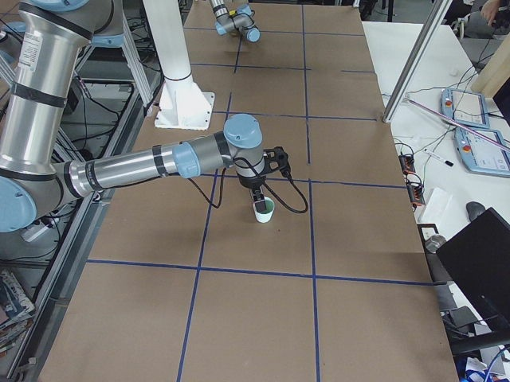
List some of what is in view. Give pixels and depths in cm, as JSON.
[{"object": "cardboard post", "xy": [495, 72], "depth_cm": 159.7}, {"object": "steel tumbler cup", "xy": [433, 243], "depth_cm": 108.8}, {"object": "stack of books", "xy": [17, 310], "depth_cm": 152.0}, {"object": "white mounting column", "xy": [181, 103], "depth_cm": 136.0}, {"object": "aluminium frame post", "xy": [418, 59], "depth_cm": 114.9}, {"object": "black laptop", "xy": [478, 257], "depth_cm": 82.5}]
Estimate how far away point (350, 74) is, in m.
1.666
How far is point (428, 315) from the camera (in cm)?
93.4
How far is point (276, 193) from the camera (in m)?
1.198
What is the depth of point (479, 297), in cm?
88.2
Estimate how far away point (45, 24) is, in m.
0.512
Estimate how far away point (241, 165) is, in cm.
67.9
